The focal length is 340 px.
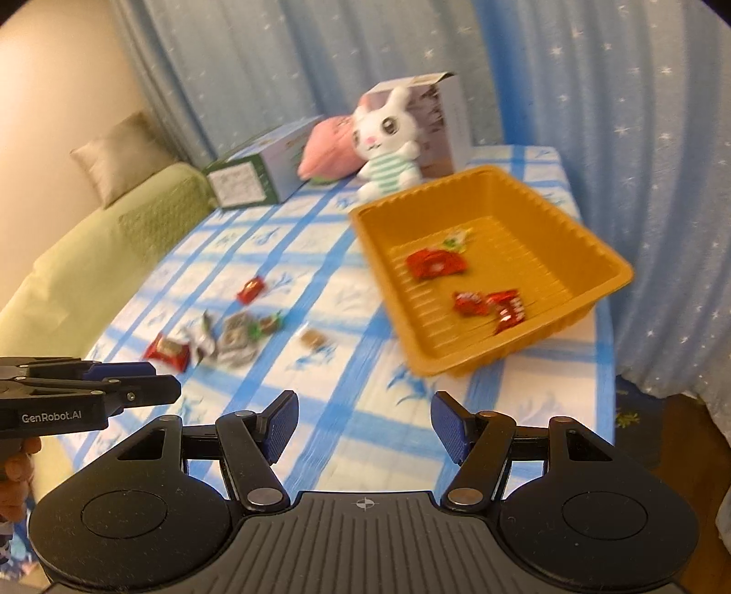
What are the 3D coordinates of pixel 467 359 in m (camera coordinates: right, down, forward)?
(0.072, 0.030, 0.234)

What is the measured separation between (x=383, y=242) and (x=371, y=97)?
0.989ft

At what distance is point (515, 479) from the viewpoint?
0.205 m

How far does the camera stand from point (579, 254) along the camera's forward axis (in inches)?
11.34

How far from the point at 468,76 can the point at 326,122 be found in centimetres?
32.0

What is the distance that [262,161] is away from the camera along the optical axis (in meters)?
0.625

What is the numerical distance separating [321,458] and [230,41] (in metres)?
1.270

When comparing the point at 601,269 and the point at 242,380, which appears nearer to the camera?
the point at 601,269

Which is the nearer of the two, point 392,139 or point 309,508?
point 309,508

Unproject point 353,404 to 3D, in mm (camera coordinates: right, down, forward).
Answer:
(-10, 81, 310)

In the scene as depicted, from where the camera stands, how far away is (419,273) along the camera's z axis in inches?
15.03

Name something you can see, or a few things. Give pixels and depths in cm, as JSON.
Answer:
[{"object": "orange tray", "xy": [590, 256], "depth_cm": 27.3}]

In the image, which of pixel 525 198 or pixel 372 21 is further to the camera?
pixel 372 21

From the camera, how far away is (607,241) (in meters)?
0.646

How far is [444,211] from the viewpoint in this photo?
1.434 ft

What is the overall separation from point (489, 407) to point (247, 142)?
837 mm

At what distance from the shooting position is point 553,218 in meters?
0.316

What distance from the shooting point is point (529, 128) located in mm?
606
